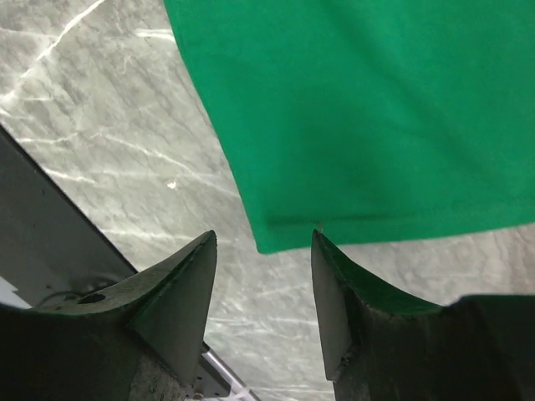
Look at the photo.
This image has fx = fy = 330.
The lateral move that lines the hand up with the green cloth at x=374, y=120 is 5.3 centimeters to the right.
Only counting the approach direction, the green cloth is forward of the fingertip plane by 5.0 centimeters.
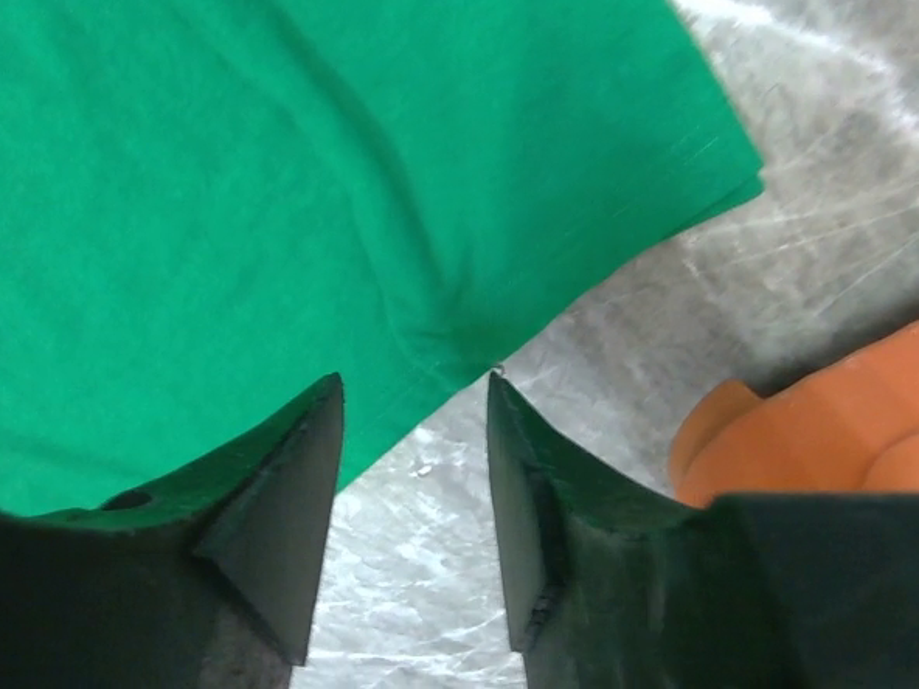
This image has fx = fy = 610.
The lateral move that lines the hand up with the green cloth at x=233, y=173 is 5.7 centimeters to the left.
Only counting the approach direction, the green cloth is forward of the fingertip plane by 7.2 centimeters.
